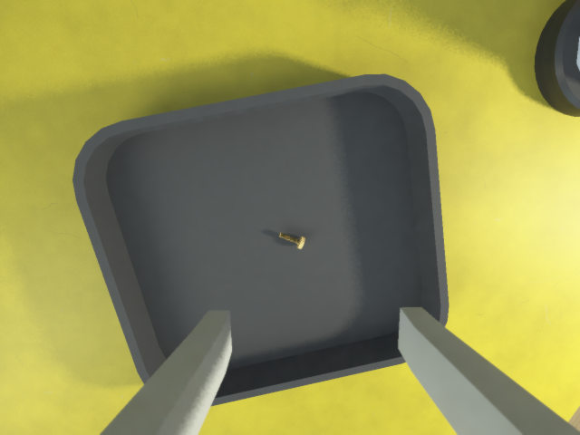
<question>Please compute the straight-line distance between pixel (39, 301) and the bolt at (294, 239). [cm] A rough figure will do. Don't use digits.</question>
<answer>twenty centimetres</answer>
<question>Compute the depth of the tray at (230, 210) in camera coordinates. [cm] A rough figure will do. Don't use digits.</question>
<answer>twenty-four centimetres</answer>
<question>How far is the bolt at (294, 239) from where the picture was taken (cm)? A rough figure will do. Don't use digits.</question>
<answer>twenty-four centimetres</answer>
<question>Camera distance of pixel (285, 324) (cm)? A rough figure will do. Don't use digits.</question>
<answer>twenty-seven centimetres</answer>
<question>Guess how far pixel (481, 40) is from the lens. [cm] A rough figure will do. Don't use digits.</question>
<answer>twenty-three centimetres</answer>
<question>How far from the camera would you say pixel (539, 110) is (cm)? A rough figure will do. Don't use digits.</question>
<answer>twenty-five centimetres</answer>
